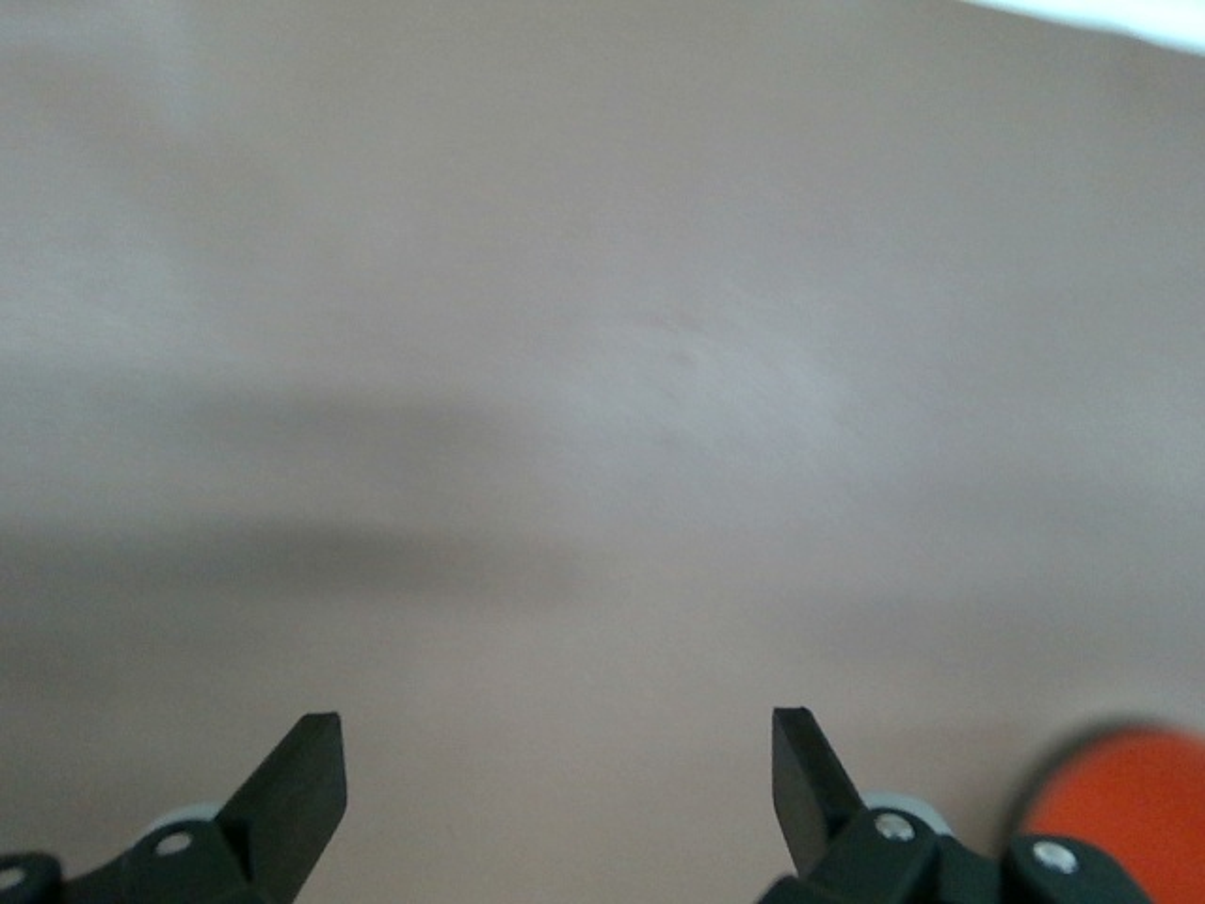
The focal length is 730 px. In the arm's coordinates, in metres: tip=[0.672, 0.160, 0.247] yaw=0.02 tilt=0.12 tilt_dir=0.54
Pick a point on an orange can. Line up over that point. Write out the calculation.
Orange can: pixel (1111, 820)
Where the gripper would land: (540, 536)
Gap right in the image ~ 0.313 m
Gap up in the image ~ -0.161 m
Image right, in the arm's axes = (cos(yaw), sin(yaw)) = (cos(0.02), sin(0.02)) = (1.000, 0.020)
Image up, in the arm's axes = (-sin(yaw), cos(yaw)) = (-0.020, 1.000)
Move = gap right * image right + gap up * image up = 0.313 * (1.000, 0.020) + (-0.161) * (-0.020, 1.000) = (0.316, -0.155) m
Goal = tip + move = (0.672, 0.160) + (0.316, -0.155) = (0.988, 0.005) m
Length of the move = sqrt(0.316**2 + (-0.155)**2) = 0.352 m
Lined up before the move (within 0.02 m)? 0.352 >= 0.02, so no
